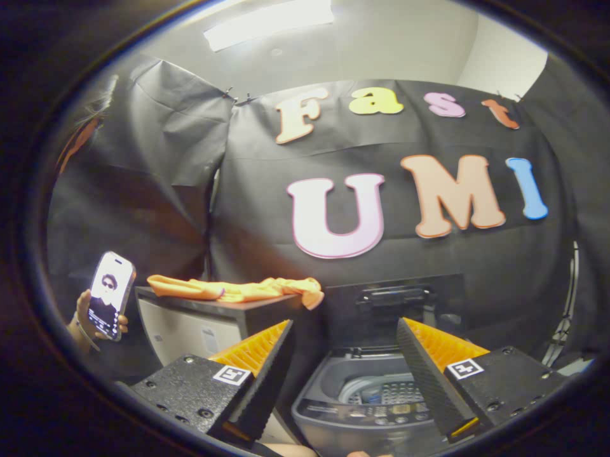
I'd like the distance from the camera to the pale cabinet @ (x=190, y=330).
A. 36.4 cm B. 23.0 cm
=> B
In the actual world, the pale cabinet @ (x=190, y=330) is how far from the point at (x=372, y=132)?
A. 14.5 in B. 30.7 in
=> B
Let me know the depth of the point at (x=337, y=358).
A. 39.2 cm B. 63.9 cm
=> A
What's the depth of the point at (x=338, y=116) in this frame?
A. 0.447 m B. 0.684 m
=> B
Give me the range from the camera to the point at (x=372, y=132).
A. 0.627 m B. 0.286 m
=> A
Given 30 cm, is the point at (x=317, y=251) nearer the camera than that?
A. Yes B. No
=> B
